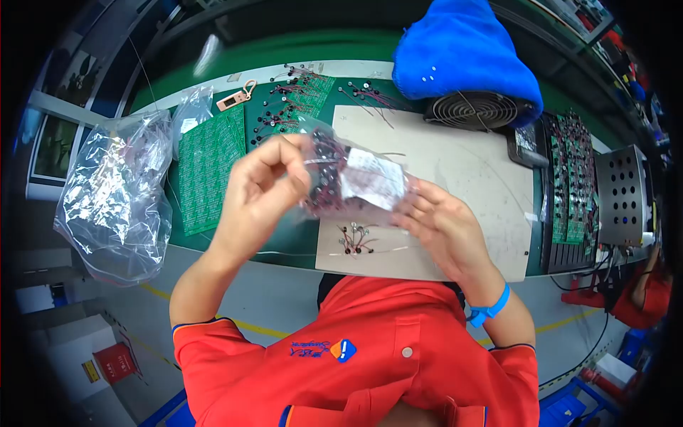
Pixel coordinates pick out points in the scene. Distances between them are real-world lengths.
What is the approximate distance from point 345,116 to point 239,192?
0.209m

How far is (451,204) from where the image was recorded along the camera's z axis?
0.685 feet

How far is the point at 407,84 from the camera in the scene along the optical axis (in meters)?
0.189

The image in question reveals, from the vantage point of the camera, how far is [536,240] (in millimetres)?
265

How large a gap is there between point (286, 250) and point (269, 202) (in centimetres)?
18.8

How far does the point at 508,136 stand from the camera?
0.263 m

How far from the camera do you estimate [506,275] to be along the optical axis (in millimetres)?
271

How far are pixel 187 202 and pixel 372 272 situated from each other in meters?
0.324

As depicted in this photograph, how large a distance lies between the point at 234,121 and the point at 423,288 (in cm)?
42.3

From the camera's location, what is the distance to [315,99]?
29.4 centimetres

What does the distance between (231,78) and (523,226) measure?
0.582m

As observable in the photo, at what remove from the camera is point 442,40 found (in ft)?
0.500

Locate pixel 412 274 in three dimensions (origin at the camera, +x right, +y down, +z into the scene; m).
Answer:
(0.093, 0.074, 0.282)

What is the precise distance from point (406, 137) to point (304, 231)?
0.199 m

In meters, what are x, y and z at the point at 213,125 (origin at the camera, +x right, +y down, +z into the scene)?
(-0.225, -0.163, 0.302)

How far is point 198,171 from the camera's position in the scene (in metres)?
0.305

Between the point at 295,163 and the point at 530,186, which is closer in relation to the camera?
the point at 295,163

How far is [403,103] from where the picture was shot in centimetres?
28.2

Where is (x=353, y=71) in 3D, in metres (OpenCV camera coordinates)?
(0.015, -0.238, 0.292)
